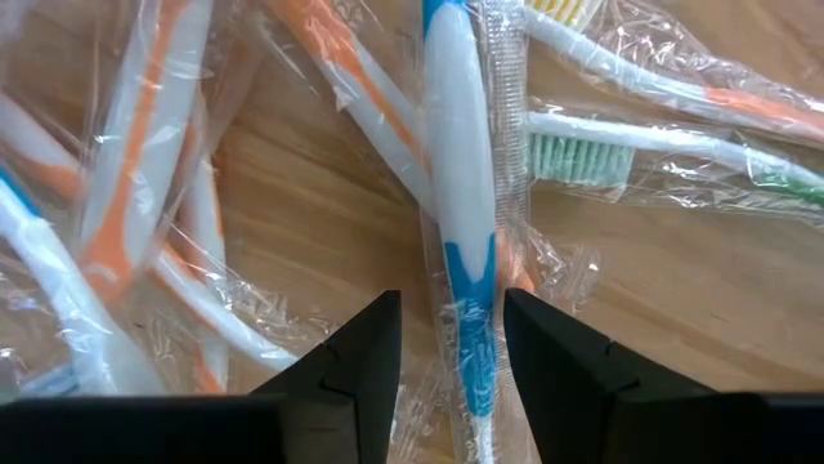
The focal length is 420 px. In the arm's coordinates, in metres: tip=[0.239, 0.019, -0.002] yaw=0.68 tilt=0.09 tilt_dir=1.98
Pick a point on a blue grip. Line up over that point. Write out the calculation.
Blue grip: pixel (458, 221)
Spot straight below the gripper: (459, 301)
Error right in the image ≈ -0.001 m
Error up in the image ≈ 0.023 m
Image right, in the arm's axes = (cos(yaw), sin(yaw)) = (cos(0.68), sin(0.68)) = (0.778, 0.629)
Image up, in the arm's axes = (-sin(yaw), cos(yaw)) = (-0.629, 0.778)
Move = error right × image right + error up × image up = -0.001 × (0.778, 0.629) + 0.023 × (-0.629, 0.778) = (-0.015, 0.017) m
New position = tip + move = (0.239, 0.019) + (-0.015, 0.017) = (0.224, 0.036) m
Length of the move = √((-0.015)² + 0.017²) = 0.023 m
Lined up already (within 0.02 m)? 0.023 ≥ 0.02, so no
